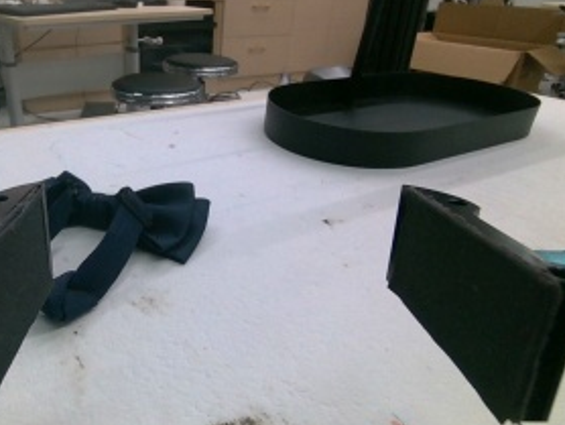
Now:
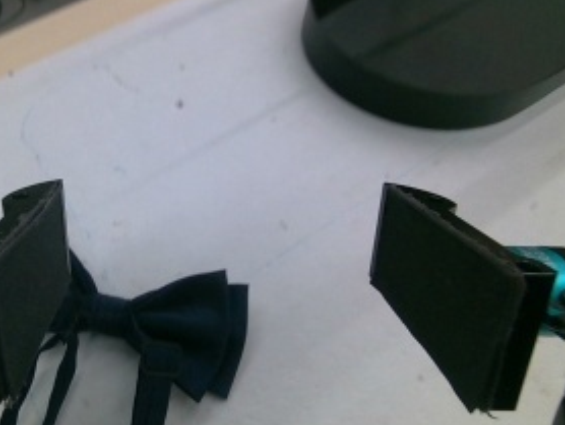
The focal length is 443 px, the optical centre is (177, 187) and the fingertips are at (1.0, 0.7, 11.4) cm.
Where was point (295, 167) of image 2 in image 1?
[253, 174]
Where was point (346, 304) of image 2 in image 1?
[287, 229]
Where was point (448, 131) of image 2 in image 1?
[367, 168]
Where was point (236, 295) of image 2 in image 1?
[199, 204]
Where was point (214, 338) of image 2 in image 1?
[178, 219]
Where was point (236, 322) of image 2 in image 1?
[197, 216]
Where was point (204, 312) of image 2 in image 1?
[172, 204]
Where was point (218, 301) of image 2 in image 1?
[184, 200]
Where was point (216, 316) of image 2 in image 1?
[182, 206]
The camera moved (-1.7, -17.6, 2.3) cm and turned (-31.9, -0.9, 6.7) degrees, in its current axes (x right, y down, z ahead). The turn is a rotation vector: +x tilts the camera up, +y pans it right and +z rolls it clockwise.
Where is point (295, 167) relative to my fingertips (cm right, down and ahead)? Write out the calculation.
Same point in image 1: (253, 174)
Lens distortion: small
Corrected for the turn = (253, 174) rotated by (31.9, 0.9, -6.7) degrees = (258, -119)
Disparity in y = -119 - 167 = -286 px
Pixels from centre = -119 - 187 = -306 px
Depth = (focal length * move down - pixels from centre * move ahead) / disparity = (443 * (-17.6) - (-306) * 2.3) / (-286) = (-7796.8 - (-703.8)) / (-286) = -7093 / (-286) = 24.8 cm
Right of the camera = (x - centre x) * depth / focal length = (295 - 177) * 24.8 / 443 = 6.6 cm
Down from the camera = (y - centre y) * depth / focal length = (167 - 187) * 24.8 / 443 = -1.1 cm
Offset = (right, down, depth) - fingertips = (6.6, -1.1, 24.8) - (1.0, 0.7, 11.4) = (5.6, -1.8, 13.4) cm
Between the fingers? no
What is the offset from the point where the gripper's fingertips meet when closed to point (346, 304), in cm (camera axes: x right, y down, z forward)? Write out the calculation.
Same point in image 1: (287, 229)
Lens distortion: small
Corrected for the turn = (287, 229) rotated by (31.9, 0.9, -6.7) degrees = (297, -50)
Disparity in y = -50 - 304 = -354 px
Pixels from centre = -50 - 187 = -237 px
Depth = (focal length * move down - pixels from centre * move ahead) / disparity = (443 * (-17.6) - (-237) * 2.3) / (-354) = (-7796.8 - (-545.1)) / (-354) = -7251.7 / (-354) = 20.5 cm
Right of the camera = (x - centre x) * depth / focal length = (346 - 177) * 20.5 / 443 = 7.8 cm
Down from the camera = (y - centre y) * depth / focal length = (304 - 187) * 20.5 / 443 = 5.4 cm
Offset = (right, down, depth) - fingertips = (7.8, 5.4, 20.5) - (1.0, 0.7, 11.4) = (6.8, 4.7, 9.1) cm
Between the fingers? no
